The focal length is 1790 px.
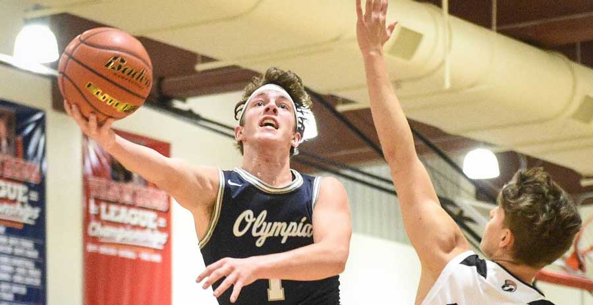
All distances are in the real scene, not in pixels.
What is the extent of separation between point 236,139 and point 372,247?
16.5 m

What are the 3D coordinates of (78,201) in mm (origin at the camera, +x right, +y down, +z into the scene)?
(-2113, 473, 17414)

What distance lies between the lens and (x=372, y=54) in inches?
222

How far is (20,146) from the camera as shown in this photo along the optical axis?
53.9ft

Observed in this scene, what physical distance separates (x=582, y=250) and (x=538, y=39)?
9.55 ft

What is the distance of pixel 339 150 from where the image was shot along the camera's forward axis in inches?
875

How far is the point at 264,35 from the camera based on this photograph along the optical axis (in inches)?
520

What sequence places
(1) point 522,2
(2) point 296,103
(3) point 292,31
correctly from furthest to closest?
(1) point 522,2 → (3) point 292,31 → (2) point 296,103

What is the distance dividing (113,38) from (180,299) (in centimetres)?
1228

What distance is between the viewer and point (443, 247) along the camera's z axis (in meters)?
5.39

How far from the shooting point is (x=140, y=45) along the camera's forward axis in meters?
7.42

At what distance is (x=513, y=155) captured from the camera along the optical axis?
914 inches

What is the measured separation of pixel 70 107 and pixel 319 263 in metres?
1.12

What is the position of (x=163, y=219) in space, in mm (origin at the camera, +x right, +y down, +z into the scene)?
(-1409, 710, 18954)

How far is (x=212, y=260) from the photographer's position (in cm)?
751

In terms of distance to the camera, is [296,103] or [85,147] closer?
[296,103]

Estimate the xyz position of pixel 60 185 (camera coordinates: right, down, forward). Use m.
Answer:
(-2.26, 0.31, 17.13)

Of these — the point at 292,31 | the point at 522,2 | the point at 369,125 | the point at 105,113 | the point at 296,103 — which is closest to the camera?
the point at 105,113

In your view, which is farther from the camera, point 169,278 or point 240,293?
point 169,278

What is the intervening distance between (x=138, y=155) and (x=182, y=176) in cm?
42

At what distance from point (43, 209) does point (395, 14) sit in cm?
433

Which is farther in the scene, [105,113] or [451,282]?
[105,113]

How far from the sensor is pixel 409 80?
1524 centimetres
